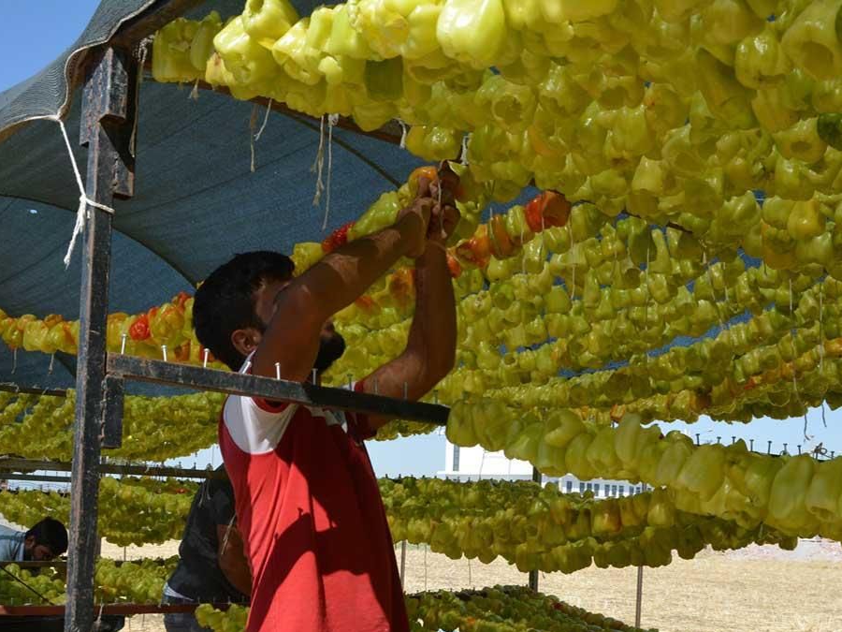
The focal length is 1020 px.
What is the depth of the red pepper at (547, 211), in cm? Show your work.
Opposite edges: (523, 211), (571, 211)
Physical size ≈ 13.5 cm
Size in pixels = 571 - 523 = 48 px
Distance = focal length × physical size / size in pixels = 1020 × 13.5 / 48 = 286.9 cm
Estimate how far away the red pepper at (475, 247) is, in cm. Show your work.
Opposite edges: (481, 224), (481, 265)
Physical size ≈ 12.7 cm
Size in pixels = 265 - 224 = 41 px
Distance = focal length × physical size / size in pixels = 1020 × 12.7 / 41 = 316.0 cm
